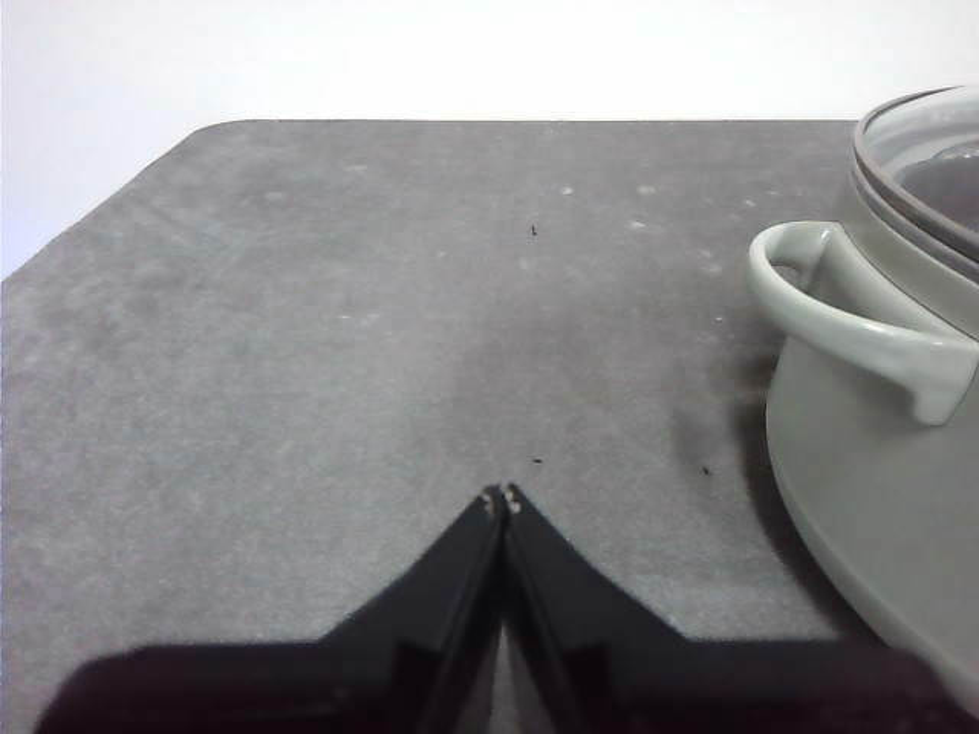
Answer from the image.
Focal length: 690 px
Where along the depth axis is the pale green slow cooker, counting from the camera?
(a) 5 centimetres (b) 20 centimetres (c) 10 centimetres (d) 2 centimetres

b

